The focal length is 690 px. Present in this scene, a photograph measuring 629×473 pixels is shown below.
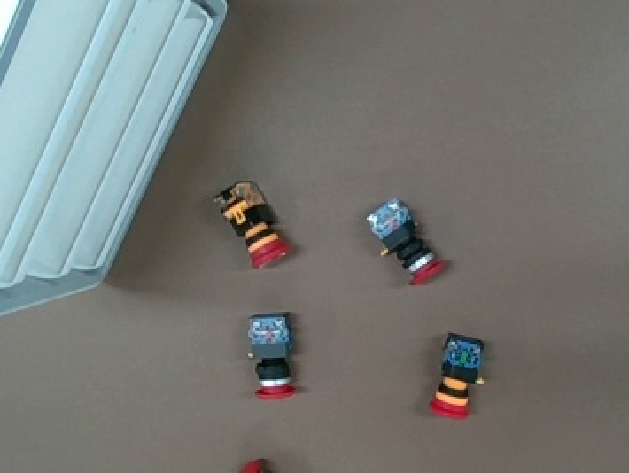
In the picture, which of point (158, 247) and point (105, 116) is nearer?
point (105, 116)

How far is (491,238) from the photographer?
24.89 inches

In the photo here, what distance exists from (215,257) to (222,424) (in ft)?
0.535

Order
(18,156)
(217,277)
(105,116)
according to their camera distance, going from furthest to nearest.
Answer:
(217,277), (105,116), (18,156)

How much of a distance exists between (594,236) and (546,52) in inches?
6.92

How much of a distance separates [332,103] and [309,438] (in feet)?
1.051

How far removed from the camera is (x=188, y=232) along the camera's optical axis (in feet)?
2.189

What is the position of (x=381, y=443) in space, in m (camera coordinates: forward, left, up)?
(0.658, -0.066, -0.203)

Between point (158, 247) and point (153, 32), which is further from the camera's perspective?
point (158, 247)

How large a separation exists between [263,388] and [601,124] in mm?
398

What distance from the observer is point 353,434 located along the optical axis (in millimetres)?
660

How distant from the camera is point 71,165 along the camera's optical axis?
1.696ft

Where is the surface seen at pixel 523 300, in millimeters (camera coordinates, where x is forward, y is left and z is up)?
(632, -199, -61)

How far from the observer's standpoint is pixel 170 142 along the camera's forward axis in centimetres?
66.4

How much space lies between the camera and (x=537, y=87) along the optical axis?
61.9 centimetres

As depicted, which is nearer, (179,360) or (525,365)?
(525,365)

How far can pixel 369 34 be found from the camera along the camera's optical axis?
0.635 meters

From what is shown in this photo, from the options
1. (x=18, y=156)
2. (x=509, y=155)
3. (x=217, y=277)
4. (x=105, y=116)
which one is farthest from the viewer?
(x=217, y=277)

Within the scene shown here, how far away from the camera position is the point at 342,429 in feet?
2.170

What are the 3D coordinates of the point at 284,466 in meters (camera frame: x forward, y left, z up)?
(0.671, 0.029, -0.227)

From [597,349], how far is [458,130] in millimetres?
249

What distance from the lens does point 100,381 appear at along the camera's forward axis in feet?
2.257

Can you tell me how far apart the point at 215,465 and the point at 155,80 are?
0.364m
